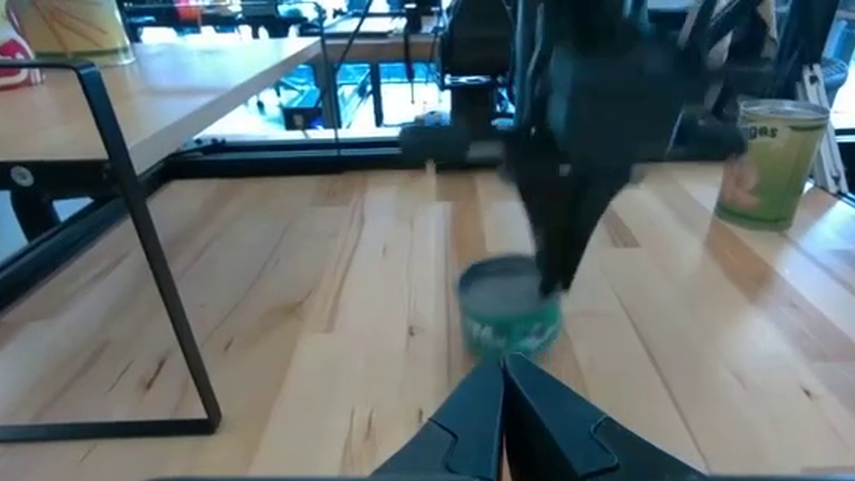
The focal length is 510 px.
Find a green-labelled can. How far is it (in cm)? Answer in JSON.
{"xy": [783, 124], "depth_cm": 40.3}
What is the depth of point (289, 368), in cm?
30.7
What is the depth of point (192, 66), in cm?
37.4
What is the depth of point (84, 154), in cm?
19.1
